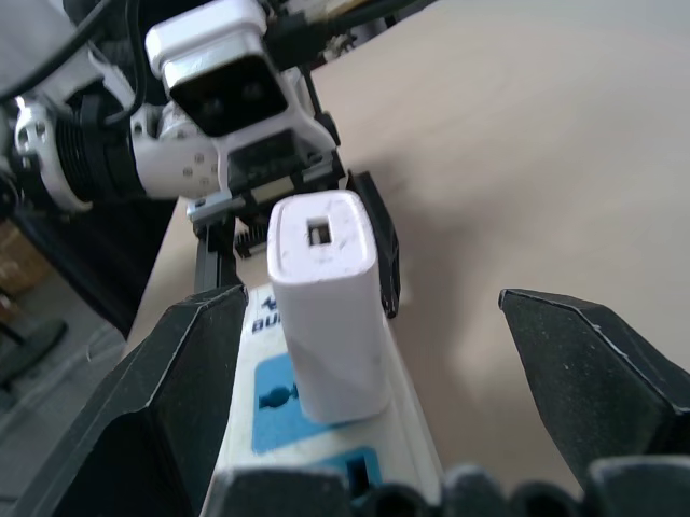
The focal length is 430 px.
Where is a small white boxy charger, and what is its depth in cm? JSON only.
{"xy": [321, 245], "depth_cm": 11.0}
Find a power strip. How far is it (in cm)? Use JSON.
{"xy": [386, 447], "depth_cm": 11.8}
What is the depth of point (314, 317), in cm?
10.9
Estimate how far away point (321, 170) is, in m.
0.195
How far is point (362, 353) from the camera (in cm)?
11.5
